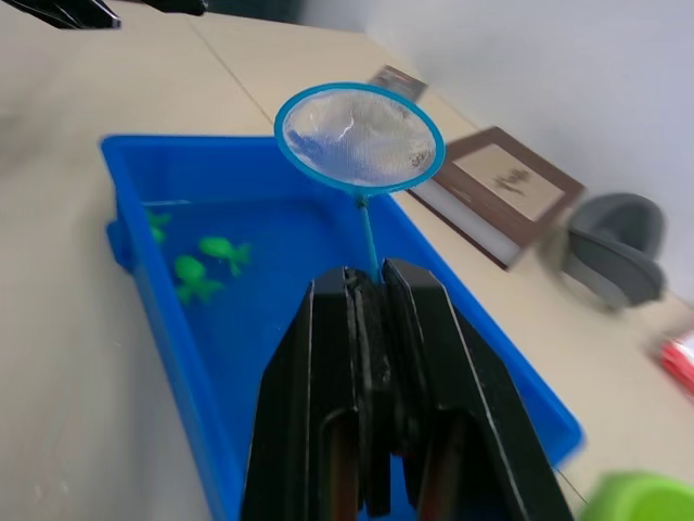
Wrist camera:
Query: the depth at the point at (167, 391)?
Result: Approximately 0.243 metres.
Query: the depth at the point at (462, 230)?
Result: Approximately 0.483 metres.
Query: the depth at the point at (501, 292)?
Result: Approximately 0.441 metres.
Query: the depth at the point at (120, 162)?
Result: Approximately 0.272 metres.
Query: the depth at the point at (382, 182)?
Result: Approximately 0.162 metres.
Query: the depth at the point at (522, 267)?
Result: Approximately 0.480 metres.
